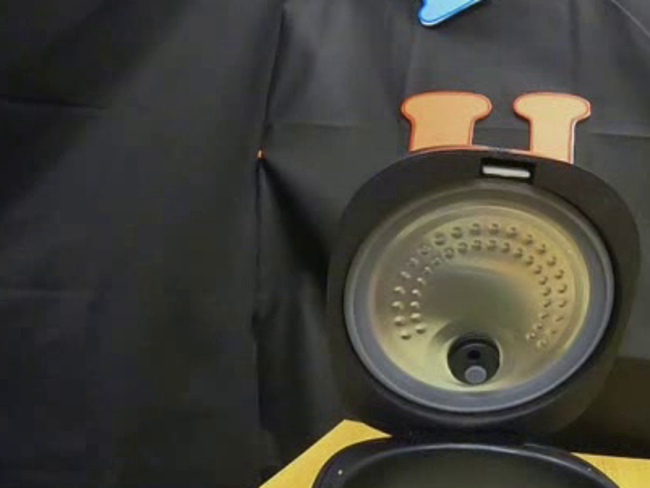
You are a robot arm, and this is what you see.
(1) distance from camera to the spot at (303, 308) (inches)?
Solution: 36.1 inches.
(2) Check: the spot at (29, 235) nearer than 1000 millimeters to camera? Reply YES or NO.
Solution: YES.
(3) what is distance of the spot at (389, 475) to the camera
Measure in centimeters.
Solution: 31.4 centimeters.
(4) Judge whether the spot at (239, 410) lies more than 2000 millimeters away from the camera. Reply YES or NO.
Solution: NO.
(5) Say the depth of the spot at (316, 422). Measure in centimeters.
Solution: 89.1 centimeters.
